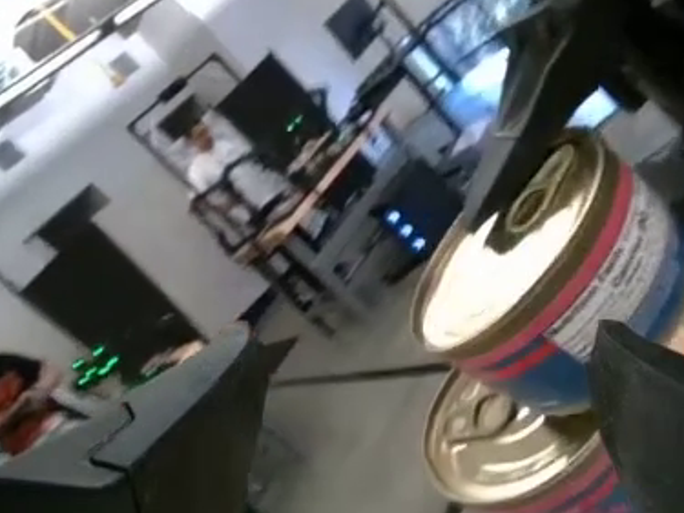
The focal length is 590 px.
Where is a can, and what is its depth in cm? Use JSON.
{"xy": [513, 303], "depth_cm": 15.1}
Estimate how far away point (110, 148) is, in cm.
399.0
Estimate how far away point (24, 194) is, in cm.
380.7
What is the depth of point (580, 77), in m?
0.187
